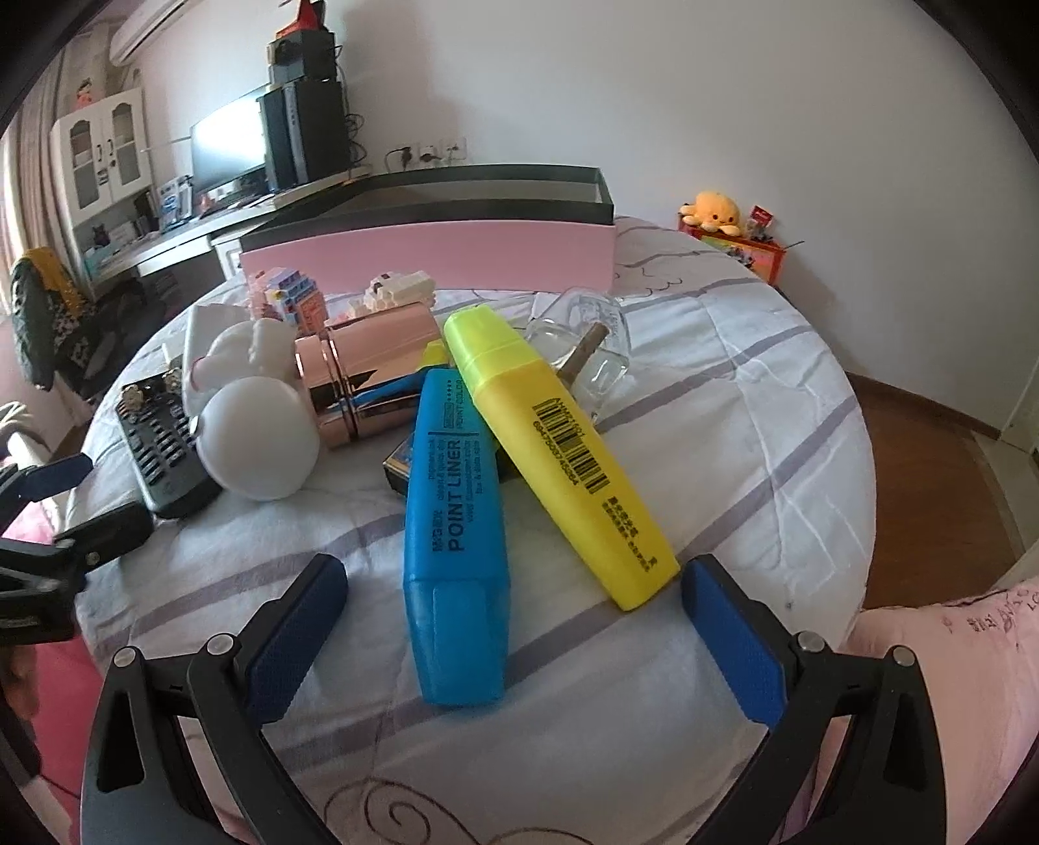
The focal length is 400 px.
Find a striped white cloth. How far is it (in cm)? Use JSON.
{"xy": [618, 734], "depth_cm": 7.2}
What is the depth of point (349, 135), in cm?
103.3
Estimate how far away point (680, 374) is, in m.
0.168
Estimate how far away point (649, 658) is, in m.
0.085
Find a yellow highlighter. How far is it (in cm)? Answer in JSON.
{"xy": [550, 438], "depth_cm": 10.6}
